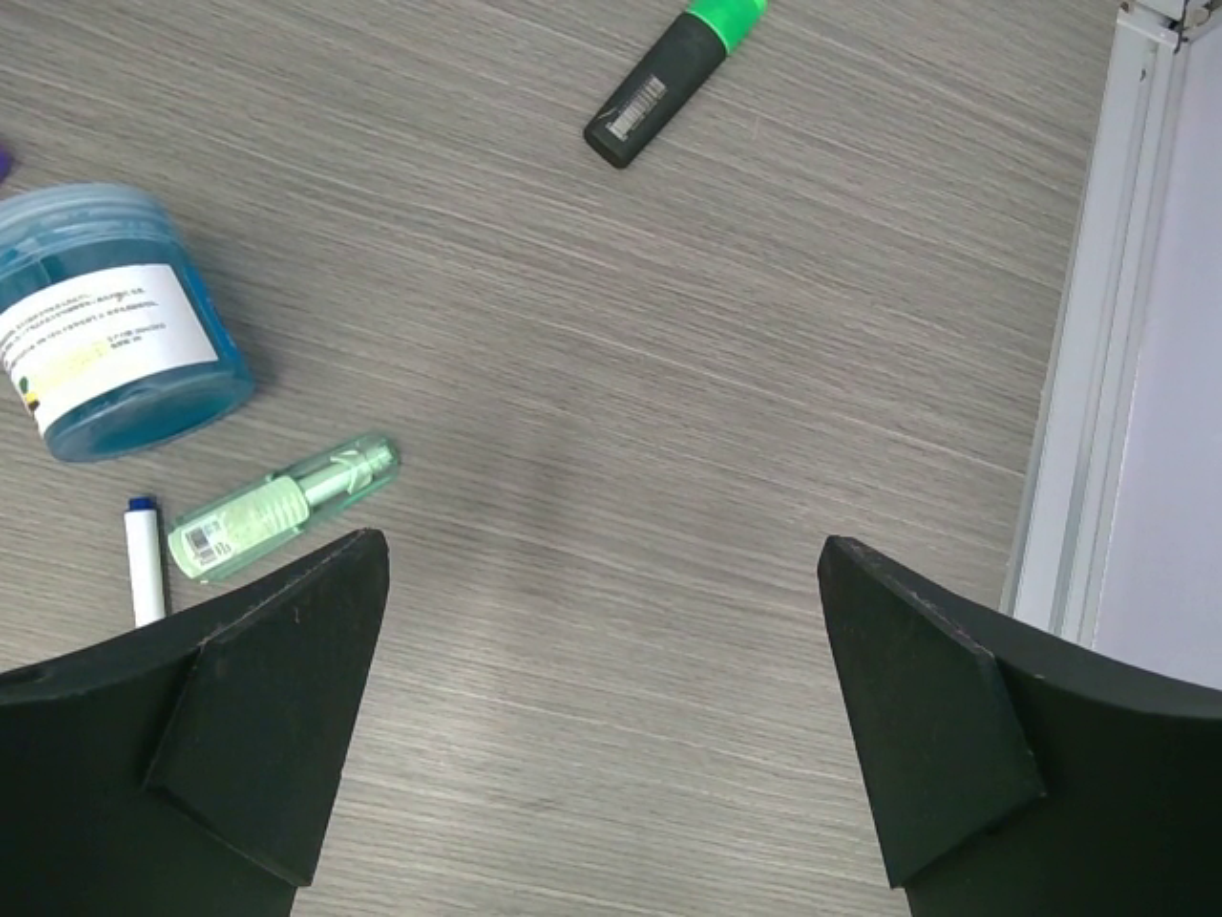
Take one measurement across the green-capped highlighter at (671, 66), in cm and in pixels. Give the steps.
True size: about 2.6 cm
Edges: (652, 49), (696, 89)
Size in pixels = sqrt((696 - 652)^2 + (89 - 49)^2) = 59 px
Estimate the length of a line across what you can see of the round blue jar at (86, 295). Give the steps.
True size: about 8.6 cm
Edges: (33, 193), (162, 441)
Size in pixels = sqrt((162 - 33)^2 + (441 - 193)^2) = 280 px
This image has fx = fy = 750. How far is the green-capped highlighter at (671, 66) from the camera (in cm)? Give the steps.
Depth = focal length * true size / size in pixels = 750 * 2.6 / 59 = 33.1 cm
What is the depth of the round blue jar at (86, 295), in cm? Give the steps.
Depth = focal length * true size / size in pixels = 750 * 8.6 / 280 = 23.0 cm
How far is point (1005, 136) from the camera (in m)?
0.378
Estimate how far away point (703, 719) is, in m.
0.317
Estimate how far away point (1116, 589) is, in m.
0.396
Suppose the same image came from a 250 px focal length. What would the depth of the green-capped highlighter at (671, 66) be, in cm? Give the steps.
Depth = focal length * true size / size in pixels = 250 * 2.6 / 59 = 11.0 cm
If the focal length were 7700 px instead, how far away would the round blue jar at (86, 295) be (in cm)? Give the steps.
Depth = focal length * true size / size in pixels = 7700 * 8.6 / 280 = 236.5 cm
